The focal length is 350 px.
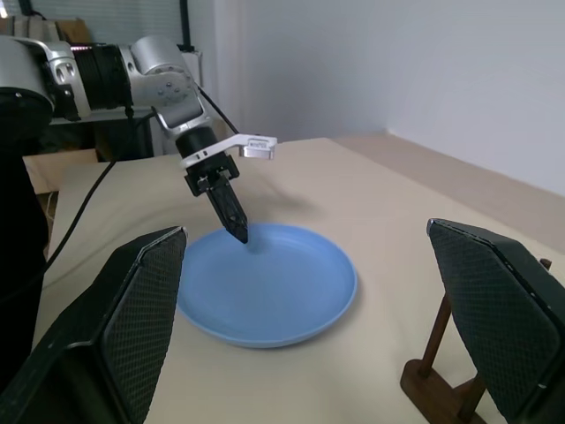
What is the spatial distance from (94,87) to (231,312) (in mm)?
250

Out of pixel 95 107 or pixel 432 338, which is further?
pixel 95 107

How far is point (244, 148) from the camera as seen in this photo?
1.357 ft

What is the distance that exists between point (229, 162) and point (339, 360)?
24.0 centimetres

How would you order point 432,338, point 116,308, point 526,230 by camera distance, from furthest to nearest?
point 526,230 > point 432,338 > point 116,308

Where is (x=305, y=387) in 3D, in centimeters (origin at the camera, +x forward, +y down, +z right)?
(25.8, 13.2, 2.1)

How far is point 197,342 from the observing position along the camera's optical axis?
0.957 feet

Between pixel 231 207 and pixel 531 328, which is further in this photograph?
pixel 231 207

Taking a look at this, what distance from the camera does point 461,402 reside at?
22.9cm

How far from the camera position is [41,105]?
298 millimetres

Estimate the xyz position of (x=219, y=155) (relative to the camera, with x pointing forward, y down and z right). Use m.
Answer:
(0.398, -0.064, -0.067)

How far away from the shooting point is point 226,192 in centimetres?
39.8

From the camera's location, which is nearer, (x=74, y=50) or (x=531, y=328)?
(x=531, y=328)

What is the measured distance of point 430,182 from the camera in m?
0.64

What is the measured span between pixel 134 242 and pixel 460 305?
80 mm

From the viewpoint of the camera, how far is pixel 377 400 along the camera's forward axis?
251 millimetres

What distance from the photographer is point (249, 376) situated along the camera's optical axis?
26.4 centimetres

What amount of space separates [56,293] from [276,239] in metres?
0.24

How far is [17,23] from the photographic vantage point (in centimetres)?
135.4

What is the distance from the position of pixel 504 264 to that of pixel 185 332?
0.916ft

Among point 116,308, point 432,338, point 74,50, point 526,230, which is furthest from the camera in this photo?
point 526,230

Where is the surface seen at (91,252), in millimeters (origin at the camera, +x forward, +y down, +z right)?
(408, 49, -221)

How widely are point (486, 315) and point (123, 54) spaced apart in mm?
377
